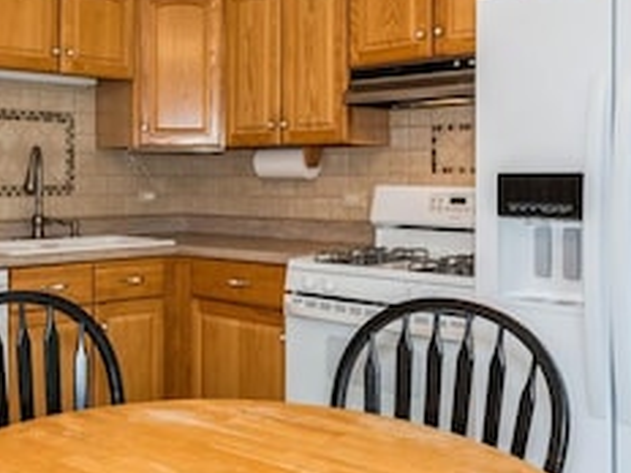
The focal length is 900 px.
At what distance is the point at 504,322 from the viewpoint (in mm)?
1959

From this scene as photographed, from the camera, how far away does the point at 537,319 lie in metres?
2.51

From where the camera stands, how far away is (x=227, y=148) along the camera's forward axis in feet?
13.2

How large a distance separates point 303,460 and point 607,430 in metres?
1.19

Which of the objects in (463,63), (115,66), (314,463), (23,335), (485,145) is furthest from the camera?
(115,66)

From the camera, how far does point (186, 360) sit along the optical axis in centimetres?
374

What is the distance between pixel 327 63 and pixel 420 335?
1.33 metres

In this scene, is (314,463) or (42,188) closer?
(314,463)

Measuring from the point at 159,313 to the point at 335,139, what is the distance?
3.35 ft

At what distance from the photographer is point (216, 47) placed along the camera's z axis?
398 centimetres

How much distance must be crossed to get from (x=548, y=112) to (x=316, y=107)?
137 cm

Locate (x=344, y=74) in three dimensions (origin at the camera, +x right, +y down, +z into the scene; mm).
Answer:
(99, -649, 3616)

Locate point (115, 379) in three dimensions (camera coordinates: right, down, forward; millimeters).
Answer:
(-455, 321, 1993)

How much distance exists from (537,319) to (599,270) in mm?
224

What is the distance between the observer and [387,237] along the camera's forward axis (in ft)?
12.1

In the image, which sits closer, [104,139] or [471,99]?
[471,99]

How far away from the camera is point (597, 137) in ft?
7.76

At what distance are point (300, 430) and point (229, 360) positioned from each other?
77.1 inches

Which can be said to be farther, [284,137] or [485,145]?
[284,137]

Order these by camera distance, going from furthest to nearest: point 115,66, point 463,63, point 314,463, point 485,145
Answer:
1. point 115,66
2. point 463,63
3. point 485,145
4. point 314,463

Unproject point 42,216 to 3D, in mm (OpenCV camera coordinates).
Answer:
(-1238, -92, 3910)

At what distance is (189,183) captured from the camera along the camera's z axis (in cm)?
450

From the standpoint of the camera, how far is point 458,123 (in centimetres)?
365
